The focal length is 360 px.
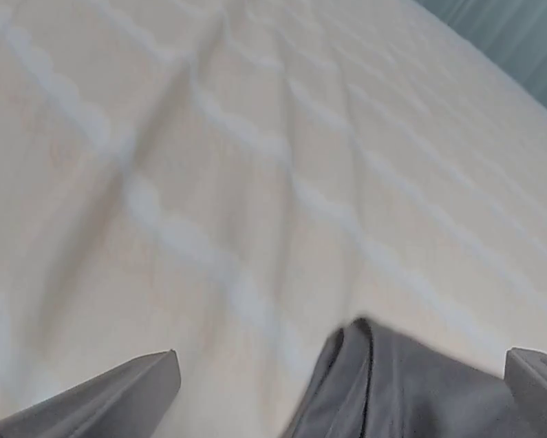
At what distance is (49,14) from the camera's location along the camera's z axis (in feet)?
0.643

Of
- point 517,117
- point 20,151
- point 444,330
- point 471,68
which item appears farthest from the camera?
point 471,68

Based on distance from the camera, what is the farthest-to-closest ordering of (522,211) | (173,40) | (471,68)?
(471,68) > (522,211) > (173,40)

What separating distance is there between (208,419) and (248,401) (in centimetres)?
1.5

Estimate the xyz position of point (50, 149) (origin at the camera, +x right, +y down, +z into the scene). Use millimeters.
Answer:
(-97, -28, 143)

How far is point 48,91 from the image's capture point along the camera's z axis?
0.528 ft

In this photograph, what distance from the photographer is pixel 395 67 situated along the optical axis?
0.402 m

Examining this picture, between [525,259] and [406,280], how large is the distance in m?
0.150

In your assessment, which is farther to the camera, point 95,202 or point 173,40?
point 173,40

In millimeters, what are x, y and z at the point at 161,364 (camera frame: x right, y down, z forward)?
(-31, 39, 94)

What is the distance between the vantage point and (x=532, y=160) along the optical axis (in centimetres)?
43.3

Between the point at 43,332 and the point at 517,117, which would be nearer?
the point at 43,332

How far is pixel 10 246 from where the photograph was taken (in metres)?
0.115

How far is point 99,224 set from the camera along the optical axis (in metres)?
0.135

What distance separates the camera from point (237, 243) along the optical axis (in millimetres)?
157

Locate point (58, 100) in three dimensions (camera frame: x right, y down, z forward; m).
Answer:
(-0.107, -0.055, 0.160)

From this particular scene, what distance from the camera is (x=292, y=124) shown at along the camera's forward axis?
0.740 ft

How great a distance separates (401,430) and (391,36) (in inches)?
21.45

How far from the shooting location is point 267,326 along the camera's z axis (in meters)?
0.140

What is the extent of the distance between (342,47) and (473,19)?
1.278m

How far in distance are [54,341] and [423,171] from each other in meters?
0.260

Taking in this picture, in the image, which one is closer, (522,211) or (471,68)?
(522,211)

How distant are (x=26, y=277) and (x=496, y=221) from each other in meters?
0.315
